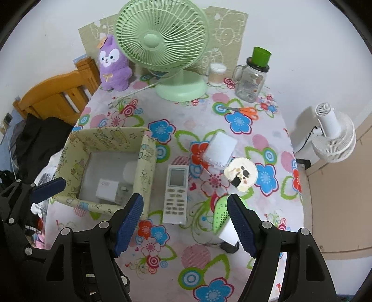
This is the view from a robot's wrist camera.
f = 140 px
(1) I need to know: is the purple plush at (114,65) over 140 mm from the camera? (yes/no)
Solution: yes
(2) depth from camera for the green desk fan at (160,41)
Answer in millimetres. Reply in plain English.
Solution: The estimated depth of the green desk fan at (160,41) from the camera is 208 mm.
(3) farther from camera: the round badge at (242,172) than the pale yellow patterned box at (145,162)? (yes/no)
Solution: yes
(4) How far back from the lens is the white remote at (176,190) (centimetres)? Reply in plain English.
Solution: The camera sees the white remote at (176,190) at a depth of 27.6 cm.
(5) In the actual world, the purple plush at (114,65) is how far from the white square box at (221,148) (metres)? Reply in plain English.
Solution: The purple plush at (114,65) and the white square box at (221,148) are 0.430 m apart.
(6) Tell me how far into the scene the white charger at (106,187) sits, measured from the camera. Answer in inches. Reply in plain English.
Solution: The distance from the camera to the white charger at (106,187) is 10.2 in.
